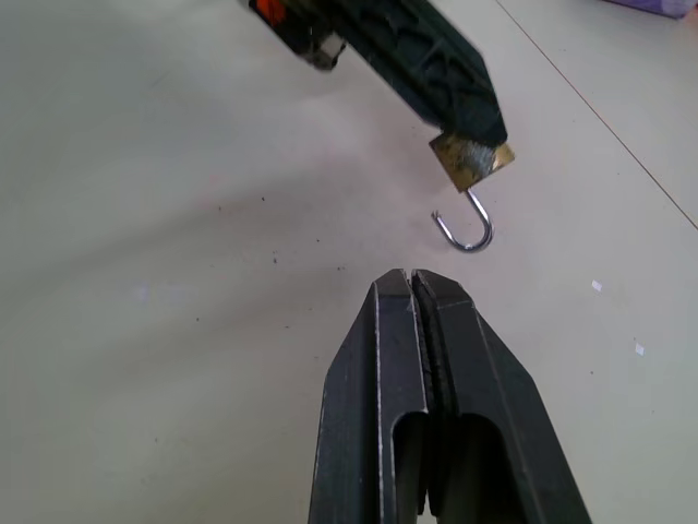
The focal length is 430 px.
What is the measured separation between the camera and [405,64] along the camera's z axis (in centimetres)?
13.3

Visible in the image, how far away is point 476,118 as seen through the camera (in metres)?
0.140

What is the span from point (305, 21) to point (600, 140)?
0.226 meters

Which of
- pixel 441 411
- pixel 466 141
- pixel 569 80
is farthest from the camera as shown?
pixel 569 80

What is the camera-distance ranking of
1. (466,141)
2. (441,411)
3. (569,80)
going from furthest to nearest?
(569,80), (466,141), (441,411)

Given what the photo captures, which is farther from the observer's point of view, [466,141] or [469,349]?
[466,141]

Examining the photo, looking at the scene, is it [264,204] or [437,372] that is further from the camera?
[264,204]

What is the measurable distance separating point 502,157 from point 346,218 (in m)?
0.072

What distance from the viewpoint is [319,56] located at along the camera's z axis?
0.524ft

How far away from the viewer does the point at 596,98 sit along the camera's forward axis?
0.983 ft

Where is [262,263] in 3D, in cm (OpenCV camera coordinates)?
(-3.3, 0.1, 17.5)

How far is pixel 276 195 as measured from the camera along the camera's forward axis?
0.192 m

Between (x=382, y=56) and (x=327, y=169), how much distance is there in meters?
0.076

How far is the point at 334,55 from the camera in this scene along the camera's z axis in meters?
0.165

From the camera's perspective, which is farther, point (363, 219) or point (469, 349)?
point (363, 219)

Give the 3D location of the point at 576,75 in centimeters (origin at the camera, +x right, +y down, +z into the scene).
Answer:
(16.7, -13.3, 30.6)

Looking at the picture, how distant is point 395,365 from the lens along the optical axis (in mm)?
64

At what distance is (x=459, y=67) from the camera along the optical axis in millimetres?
134

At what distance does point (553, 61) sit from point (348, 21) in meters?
0.239

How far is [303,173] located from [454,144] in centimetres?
7.5

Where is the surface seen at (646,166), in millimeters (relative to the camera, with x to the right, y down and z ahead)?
(198, -62, 278)

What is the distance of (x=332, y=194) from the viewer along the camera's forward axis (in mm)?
200
